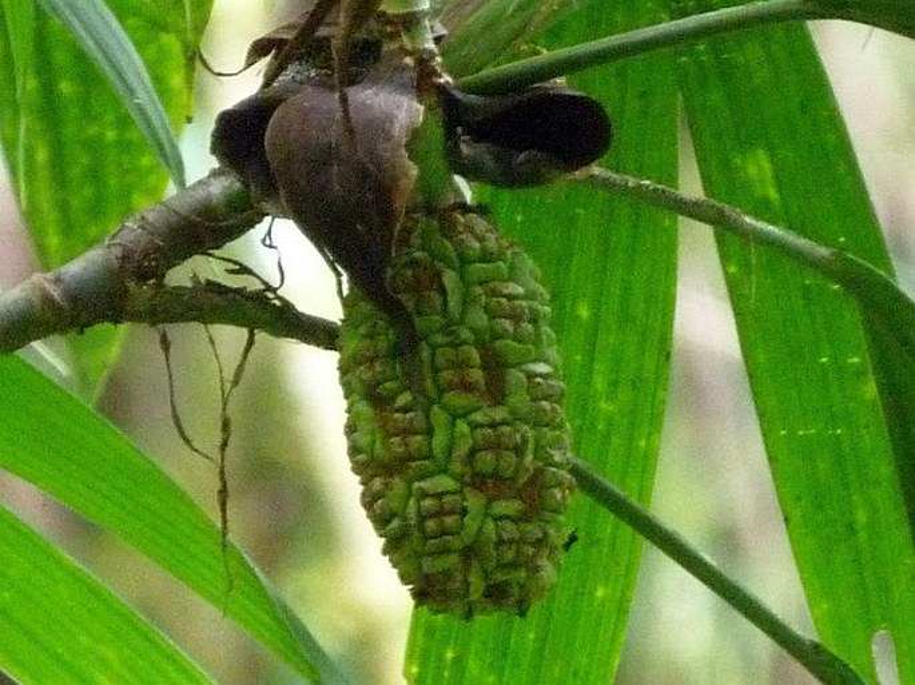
(1) Which one is deeper in the image, point (608, 538) or the brown dried leaf fragment near (347, 170)? Answer in a sentence.
Solution: Point (608, 538) is further.
(2) How far does the slender branch near (229, 310) lie from the point of view of this shot? Tell me briefly.
Solution: Somewhere near 15.3 in.
(3) Give the depth of the green infructescence relative to the camera. Answer in a sentence.
Solution: Its depth is about 13.9 in.
(4) Has point (824, 581) got more than 10 in of space between it and the camera? Reply YES or NO.
Solution: YES
(5) Any idea how far the brown dried leaf fragment near (347, 170) is from point (826, 581)? Answer in a sentence.
Solution: It comes to 7.8 in.
(6) Give the depth of point (826, 581) relative to the camera. Tell me briefly.
Solution: Approximately 18.8 in.
(7) distance camera point (115, 150)
Answer in a sentence.
Solution: Point (115, 150) sits about 18.9 in away.
(8) Measure the slender branch near (229, 310) to the green infructescence near (460, 418), straight line. Answer in a sentence.
Solution: The distance is about 2.4 in.
